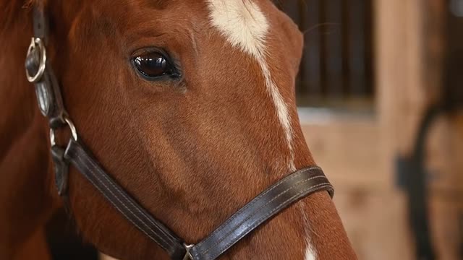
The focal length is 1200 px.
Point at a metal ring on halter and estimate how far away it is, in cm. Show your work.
Location: (42, 59)
Edge pixels: (35, 82), (38, 37)
Apparent span = sqrt((38 - 35)^2 + (82 - 37)^2) = 45 px
Real span: about 4.8 cm
Distance = focal length * real span / apparent span = 1200 * 4.8 / 45 = 128.0 cm
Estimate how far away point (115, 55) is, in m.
1.247
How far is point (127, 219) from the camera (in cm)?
126.0
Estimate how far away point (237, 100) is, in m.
1.188
